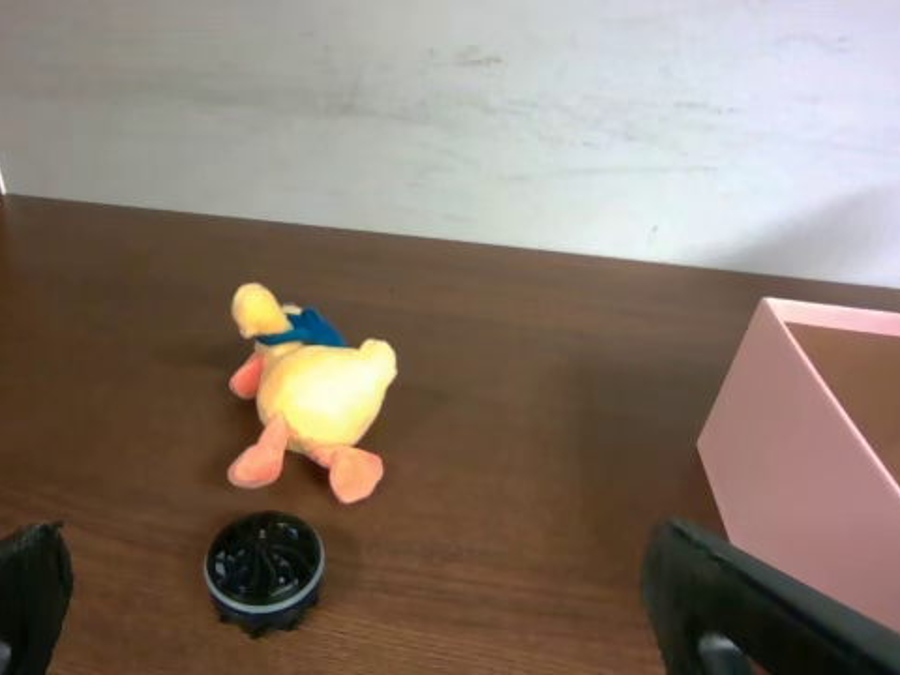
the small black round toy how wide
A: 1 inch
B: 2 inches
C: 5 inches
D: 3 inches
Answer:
B
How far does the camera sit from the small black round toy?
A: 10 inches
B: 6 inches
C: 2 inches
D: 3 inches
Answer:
A
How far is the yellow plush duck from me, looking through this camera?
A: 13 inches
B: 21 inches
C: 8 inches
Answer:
A
